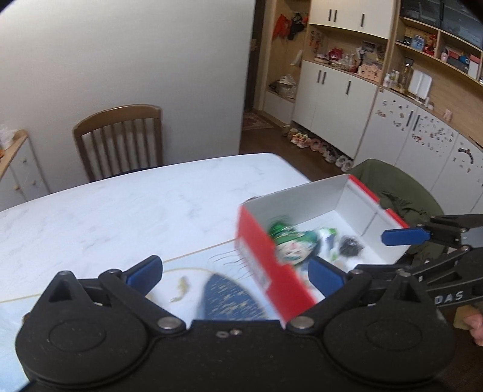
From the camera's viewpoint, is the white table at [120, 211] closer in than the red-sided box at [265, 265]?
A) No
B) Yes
A
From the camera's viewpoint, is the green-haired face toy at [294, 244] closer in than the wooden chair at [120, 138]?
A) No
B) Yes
B
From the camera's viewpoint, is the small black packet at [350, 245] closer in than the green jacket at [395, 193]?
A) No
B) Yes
B
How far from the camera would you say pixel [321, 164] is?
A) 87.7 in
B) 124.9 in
A
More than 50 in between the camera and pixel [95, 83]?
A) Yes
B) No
B
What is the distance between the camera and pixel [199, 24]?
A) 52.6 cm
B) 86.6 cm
B
